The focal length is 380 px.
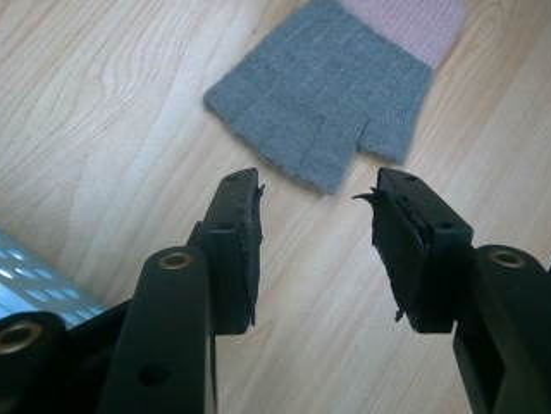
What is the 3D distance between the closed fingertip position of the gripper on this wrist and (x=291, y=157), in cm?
10.5

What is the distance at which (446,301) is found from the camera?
0.259 ft

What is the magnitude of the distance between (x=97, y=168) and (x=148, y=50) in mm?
75

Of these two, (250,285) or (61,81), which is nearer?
(250,285)

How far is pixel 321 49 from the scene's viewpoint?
22.5 centimetres

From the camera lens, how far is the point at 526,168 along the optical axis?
0.764 feet

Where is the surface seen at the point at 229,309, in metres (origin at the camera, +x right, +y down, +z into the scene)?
(-0.010, 0.023, 0.086)

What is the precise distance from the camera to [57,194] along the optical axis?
0.202 meters

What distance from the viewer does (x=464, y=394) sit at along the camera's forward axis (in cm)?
20.6

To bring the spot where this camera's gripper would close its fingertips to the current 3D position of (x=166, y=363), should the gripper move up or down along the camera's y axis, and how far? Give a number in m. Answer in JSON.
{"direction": "down", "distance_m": 0.027}

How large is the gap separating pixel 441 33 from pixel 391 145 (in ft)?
0.299

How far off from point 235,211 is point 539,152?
0.237 metres

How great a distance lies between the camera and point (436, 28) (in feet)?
0.795

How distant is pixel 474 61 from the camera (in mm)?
242

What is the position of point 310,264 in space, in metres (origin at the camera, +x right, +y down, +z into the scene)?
(0.020, 0.032, 0.209)

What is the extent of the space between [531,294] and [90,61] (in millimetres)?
236

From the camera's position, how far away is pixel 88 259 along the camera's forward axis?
0.650 feet

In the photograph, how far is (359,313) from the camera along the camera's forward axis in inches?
8.18

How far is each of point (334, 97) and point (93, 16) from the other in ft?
0.487

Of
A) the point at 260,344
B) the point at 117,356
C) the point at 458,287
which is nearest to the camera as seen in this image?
the point at 117,356

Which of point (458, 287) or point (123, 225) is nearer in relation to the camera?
point (458, 287)

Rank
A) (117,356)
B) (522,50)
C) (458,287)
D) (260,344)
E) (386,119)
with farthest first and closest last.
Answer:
(522,50) > (386,119) > (260,344) > (458,287) > (117,356)

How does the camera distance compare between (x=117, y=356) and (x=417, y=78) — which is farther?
(x=417, y=78)

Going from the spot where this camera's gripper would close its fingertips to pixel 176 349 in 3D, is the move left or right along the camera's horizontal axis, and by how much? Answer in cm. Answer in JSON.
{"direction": "left", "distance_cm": 2.4}

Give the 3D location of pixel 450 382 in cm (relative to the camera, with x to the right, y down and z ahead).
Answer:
(9.9, 9.9, 20.7)

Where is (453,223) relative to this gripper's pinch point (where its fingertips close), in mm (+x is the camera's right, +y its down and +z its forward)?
(28, 8, -31)

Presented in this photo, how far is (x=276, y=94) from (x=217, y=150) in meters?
0.048
